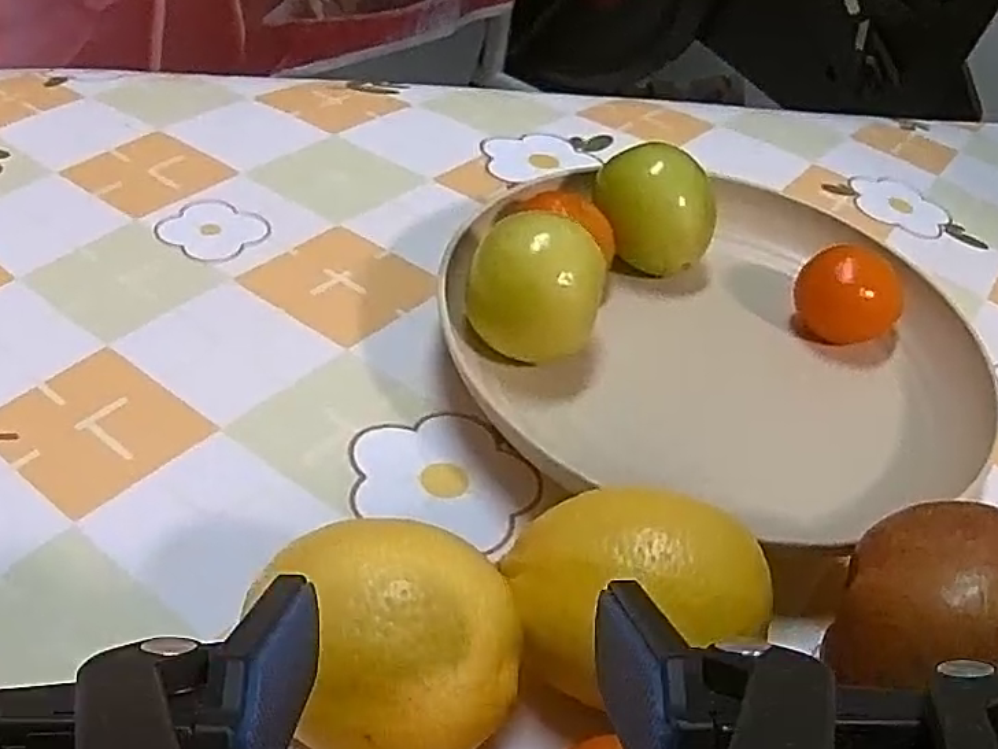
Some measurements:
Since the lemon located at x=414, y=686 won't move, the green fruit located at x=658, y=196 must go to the left in the image to meet it.
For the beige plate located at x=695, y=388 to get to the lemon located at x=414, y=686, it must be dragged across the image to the left.
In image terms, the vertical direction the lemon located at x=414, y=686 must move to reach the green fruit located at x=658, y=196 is up.
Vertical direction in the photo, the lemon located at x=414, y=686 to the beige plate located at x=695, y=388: up.
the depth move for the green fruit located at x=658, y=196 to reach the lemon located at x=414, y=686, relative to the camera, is closer
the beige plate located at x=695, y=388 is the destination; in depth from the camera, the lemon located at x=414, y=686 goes farther
